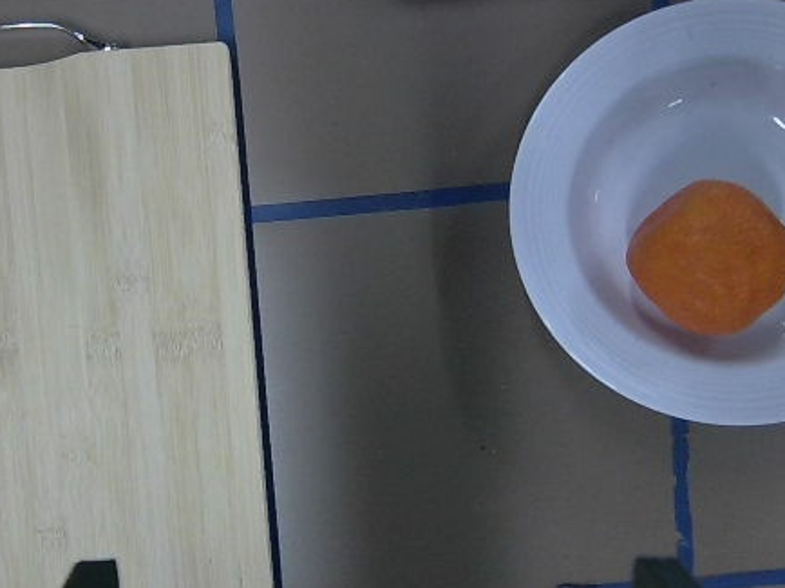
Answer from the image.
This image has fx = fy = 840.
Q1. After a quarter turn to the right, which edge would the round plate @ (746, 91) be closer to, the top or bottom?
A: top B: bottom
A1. B

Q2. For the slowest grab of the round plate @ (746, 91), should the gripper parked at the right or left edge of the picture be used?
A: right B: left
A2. B

